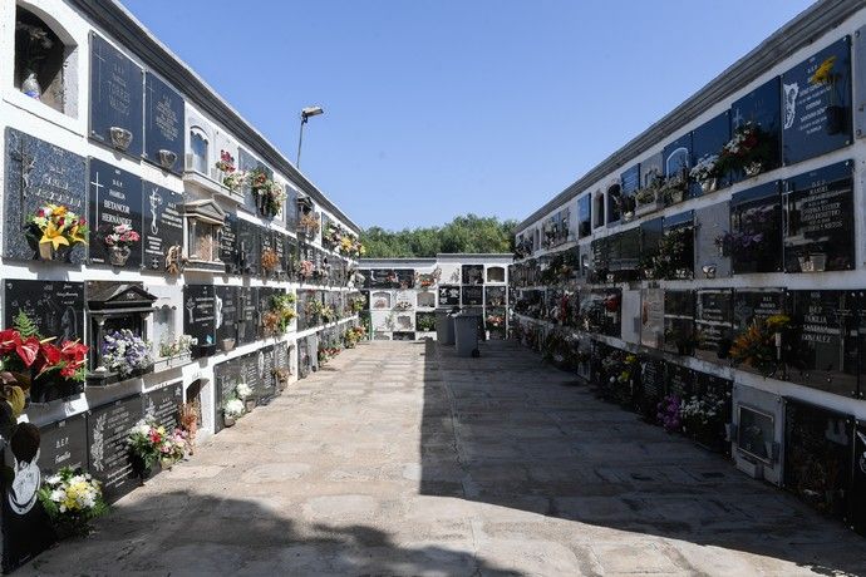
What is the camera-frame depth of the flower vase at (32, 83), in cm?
652.0
